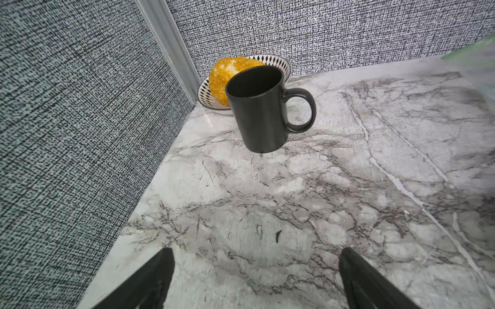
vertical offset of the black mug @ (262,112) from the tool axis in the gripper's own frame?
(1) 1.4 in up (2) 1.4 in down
1
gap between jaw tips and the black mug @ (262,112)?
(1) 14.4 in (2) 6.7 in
2
